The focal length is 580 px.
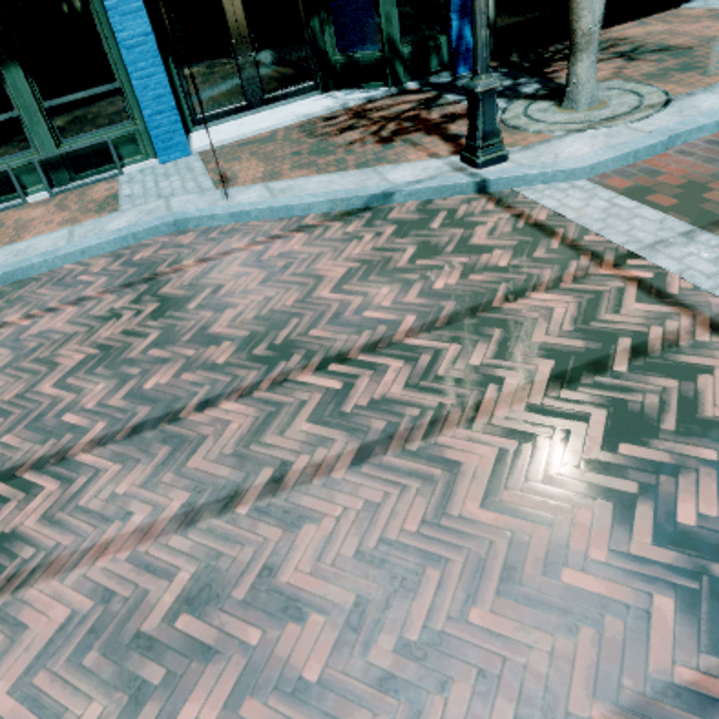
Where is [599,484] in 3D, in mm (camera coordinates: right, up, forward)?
(1210, -628, 3233)

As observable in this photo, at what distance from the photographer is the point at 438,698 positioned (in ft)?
8.29

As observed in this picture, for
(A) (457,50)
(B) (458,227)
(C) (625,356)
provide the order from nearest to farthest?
1. (C) (625,356)
2. (B) (458,227)
3. (A) (457,50)

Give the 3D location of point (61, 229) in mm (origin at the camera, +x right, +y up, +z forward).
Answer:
(-3887, 1703, 7079)

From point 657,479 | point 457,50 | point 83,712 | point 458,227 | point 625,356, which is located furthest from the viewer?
point 457,50

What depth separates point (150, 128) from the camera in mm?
8207

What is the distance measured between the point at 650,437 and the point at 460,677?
5.57ft

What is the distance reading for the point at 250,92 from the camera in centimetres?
954

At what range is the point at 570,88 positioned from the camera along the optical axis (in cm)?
715

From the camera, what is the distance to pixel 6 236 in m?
7.28

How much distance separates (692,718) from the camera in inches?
94.4

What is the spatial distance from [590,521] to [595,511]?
2.6 inches

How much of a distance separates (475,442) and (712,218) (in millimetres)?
3145

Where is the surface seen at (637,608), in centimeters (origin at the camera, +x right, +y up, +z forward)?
(116, -105, 273)

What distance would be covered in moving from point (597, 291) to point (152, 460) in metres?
3.43

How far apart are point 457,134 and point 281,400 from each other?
4.89 metres

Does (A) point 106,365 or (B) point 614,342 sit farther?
(A) point 106,365

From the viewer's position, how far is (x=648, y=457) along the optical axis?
10.9 feet

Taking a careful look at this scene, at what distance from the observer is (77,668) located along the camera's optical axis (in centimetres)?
277

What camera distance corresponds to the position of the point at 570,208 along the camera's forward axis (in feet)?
18.4

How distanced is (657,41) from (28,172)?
9.71 meters

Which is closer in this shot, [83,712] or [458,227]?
[83,712]
